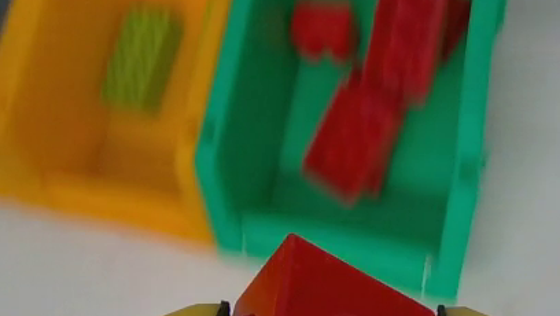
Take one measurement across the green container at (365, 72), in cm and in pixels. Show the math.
True span ≈ 11.9 cm
Edges: (224, 43), (486, 97)
Apparent span = √((486 − 224)² + (97 − 43)²) = 268 px
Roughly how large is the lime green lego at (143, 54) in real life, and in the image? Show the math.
True span ≈ 6.4 cm
Edges: (127, 107), (158, 9)
Apparent span = √((158 − 127)² + (107 − 9)²) = 103 px
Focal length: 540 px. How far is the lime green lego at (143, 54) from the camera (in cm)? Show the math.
Depth = focal length × true span / apparent span = 540 × 6.4 / 103 = 33.6 cm
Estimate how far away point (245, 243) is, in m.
0.264
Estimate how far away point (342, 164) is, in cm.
25.8
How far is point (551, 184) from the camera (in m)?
0.272
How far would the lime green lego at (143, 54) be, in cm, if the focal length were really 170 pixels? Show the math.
Depth = focal length × true span / apparent span = 170 × 6.4 / 103 = 10.6 cm
